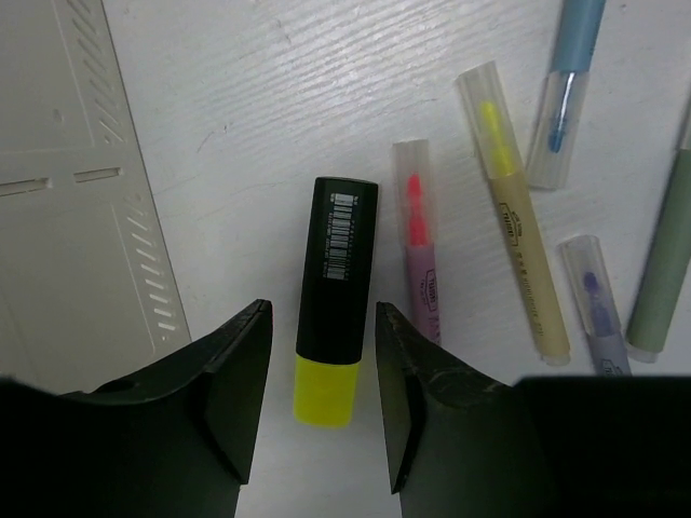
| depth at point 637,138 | 15 cm |
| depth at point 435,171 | 16 cm |
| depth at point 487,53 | 15 cm |
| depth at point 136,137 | 17 cm |
